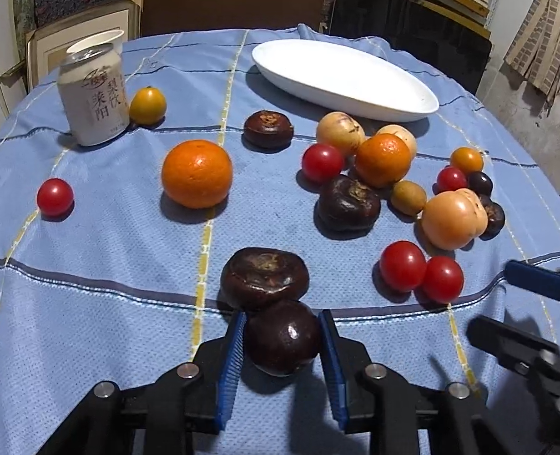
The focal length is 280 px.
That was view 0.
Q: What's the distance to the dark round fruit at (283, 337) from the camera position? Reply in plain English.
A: The distance between the lens and the dark round fruit at (283, 337) is 10.1 cm.
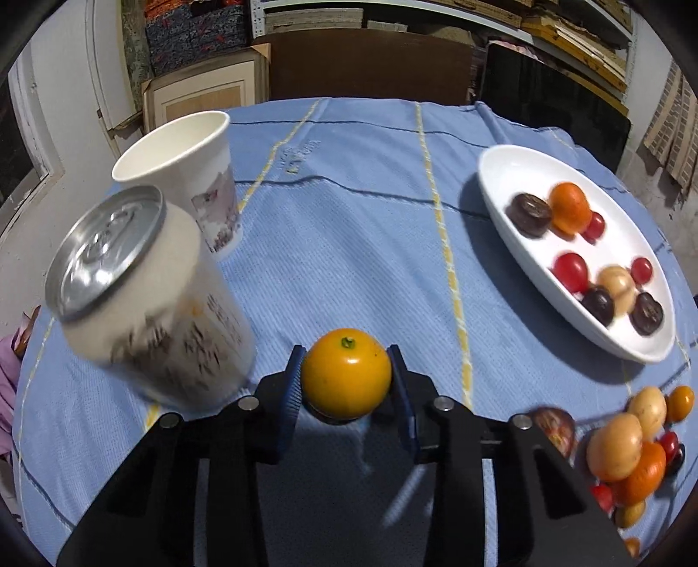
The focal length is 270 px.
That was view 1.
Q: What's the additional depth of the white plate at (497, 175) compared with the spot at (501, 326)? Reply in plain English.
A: Behind the spot at (501, 326), at a greater camera distance, sits the white plate at (497, 175), by 5.7 cm.
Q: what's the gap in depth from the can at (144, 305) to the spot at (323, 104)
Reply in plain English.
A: The distance from the camera to the spot at (323, 104) minus the distance to the can at (144, 305) comes out to 29.2 cm.
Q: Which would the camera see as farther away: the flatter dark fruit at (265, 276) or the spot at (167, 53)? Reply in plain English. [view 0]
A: Between the spot at (167, 53) and the flatter dark fruit at (265, 276), the one that lies farther from the camera is the spot at (167, 53).
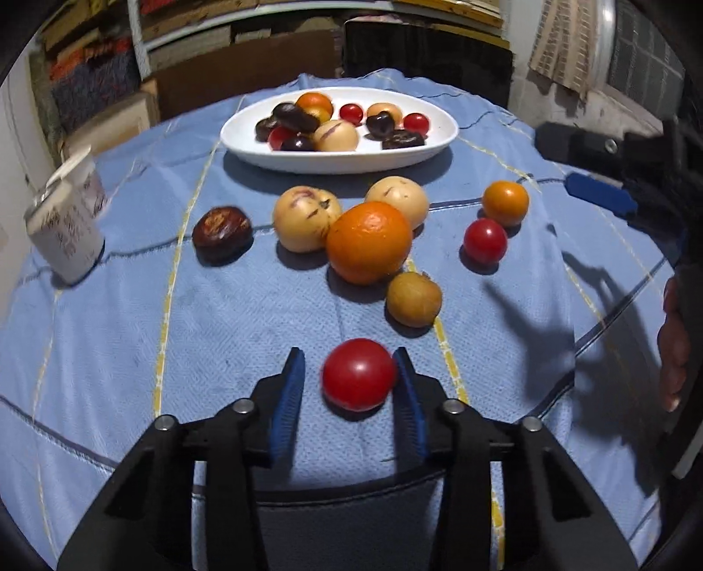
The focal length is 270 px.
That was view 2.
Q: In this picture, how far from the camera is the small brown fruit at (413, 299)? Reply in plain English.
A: In this image, the depth of the small brown fruit at (413, 299) is roughly 12.4 cm.
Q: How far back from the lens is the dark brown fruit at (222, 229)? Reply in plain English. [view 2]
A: The dark brown fruit at (222, 229) is at a depth of 15.4 cm.
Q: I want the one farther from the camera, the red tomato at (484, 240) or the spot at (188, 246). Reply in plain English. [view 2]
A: Of the two, the red tomato at (484, 240) and the spot at (188, 246), the farther is the spot at (188, 246).
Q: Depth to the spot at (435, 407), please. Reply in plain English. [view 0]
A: Along the camera's viewing axis, the spot at (435, 407) is 6.0 cm out.
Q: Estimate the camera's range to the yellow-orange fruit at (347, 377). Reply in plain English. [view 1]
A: The yellow-orange fruit at (347, 377) appears at a camera distance of 9.1 cm.
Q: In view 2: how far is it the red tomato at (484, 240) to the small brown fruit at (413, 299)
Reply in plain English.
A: Going straight from the red tomato at (484, 240) to the small brown fruit at (413, 299) covers 6.6 cm.
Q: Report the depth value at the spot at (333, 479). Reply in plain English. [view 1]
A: The scene depth at the spot at (333, 479) is 9.6 cm.
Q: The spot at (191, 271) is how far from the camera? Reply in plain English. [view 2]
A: Measured from the camera, the spot at (191, 271) is 16.1 cm away.
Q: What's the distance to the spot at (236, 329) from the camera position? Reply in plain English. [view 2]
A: The distance from the camera to the spot at (236, 329) comes out to 13.7 cm.
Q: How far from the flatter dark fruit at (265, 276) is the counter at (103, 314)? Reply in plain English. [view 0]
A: The flatter dark fruit at (265, 276) lies at a distance from the counter at (103, 314) of about 9.5 cm.
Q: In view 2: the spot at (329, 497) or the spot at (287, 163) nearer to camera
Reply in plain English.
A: Between the spot at (329, 497) and the spot at (287, 163), the one more in the foreground is the spot at (329, 497).
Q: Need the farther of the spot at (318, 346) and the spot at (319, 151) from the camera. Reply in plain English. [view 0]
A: Out of the spot at (318, 346) and the spot at (319, 151), the one further from the camera is the spot at (319, 151).
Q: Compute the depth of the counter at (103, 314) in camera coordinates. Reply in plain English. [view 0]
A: The camera sees the counter at (103, 314) at a depth of 12.8 cm.
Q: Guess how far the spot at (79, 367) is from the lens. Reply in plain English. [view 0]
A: In camera coordinates, the spot at (79, 367) has a depth of 10.7 cm.
